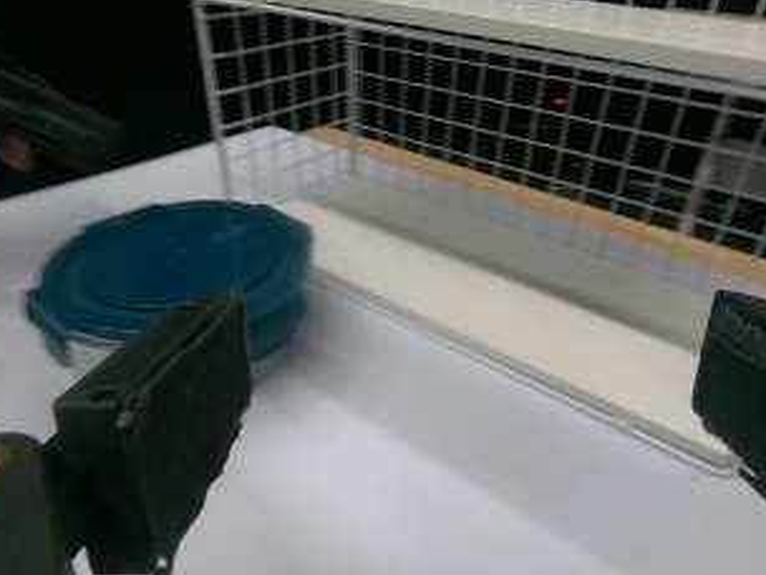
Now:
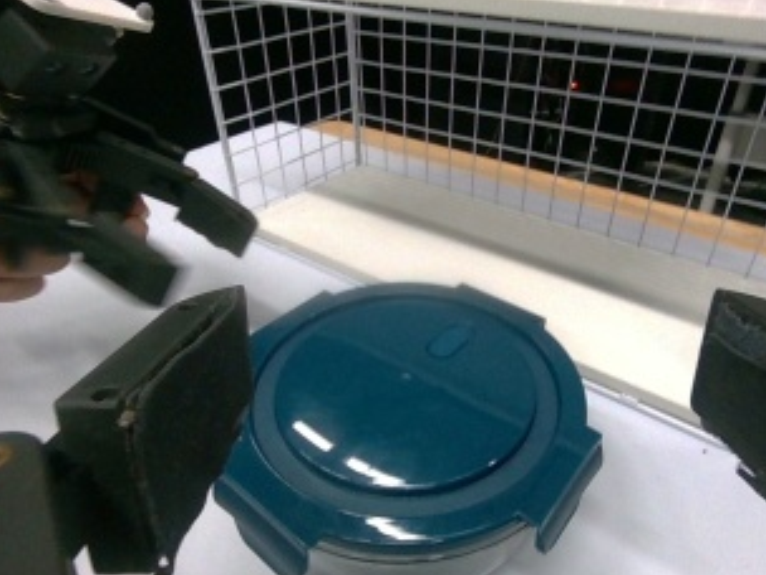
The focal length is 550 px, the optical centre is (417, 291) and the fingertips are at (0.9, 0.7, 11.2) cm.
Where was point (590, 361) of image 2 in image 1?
[582, 383]
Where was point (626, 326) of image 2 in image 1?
[617, 349]
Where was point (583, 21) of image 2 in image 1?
[585, 50]
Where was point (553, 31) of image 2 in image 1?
[554, 57]
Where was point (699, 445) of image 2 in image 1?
[689, 471]
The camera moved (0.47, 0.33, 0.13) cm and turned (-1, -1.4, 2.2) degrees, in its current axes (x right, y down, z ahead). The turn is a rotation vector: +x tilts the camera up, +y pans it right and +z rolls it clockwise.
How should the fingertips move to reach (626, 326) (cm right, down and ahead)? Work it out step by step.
Same point in image 1: (617, 349)
Lens distortion: small
With the camera's turn undone = (617, 349) rotated by (1, 1.4, -2.2) degrees = (634, 332)
Disparity in x = 634 - 626 = 8 px, too small to triangulate
Depth ~ 34.5 cm
Right of the camera = (x - centre x) * depth / focal length = (626 - 417) * 34.5 / 550 = 13.1 cm
Down from the camera = (y - centre y) * depth / focal length = (326 - 291) * 34.5 / 550 = 2.2 cm
From the fingertips = (right, down, depth) - fingertips = (13.1, 2.2, 34.5) - (0.9, 0.7, 11.2) = (12.2, 1.5, 23.3) cm
Between the fingers? no
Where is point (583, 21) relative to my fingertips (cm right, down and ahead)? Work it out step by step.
Same point in image 1: (585, 50)
Lens distortion: small, but the point shifts too little to triangulate reliably
Depth ~ 23.3 cm
Right of the camera ~ 7.1 cm
Down from the camera ~ -11.6 cm
From the fingertips = (right, down, depth) - fingertips = (7.1, -11.6, 23.3) - (0.9, 0.7, 11.2) = (6.2, -12.3, 12.1) cm
Between the fingers? no
